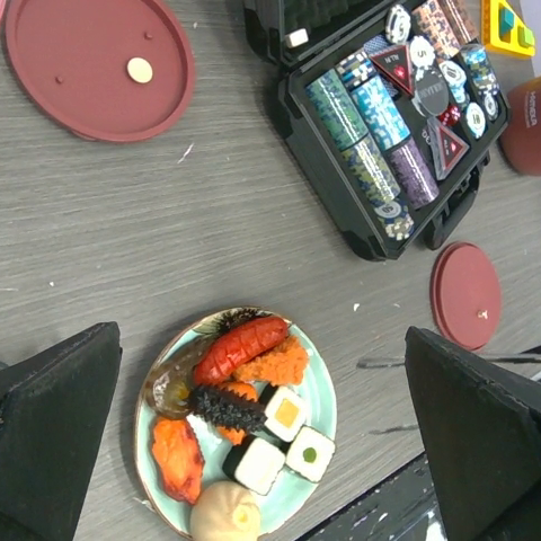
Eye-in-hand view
To shift a digital zoom from framing the sushi roll at (x=254, y=462) to framing the red inner lid at (x=74, y=40), which horizontal direction must the view pan in the image, right or left?
Left.
If the photo were a map with north at the top, would the red inner lid at (x=74, y=40) be south of the sushi roll at (x=254, y=462)?
No.
If the sushi roll at (x=254, y=462) had been mistakenly moved to exactly where the red inner lid at (x=74, y=40) is, which way would it need to go back in the image, left or right?
Right.
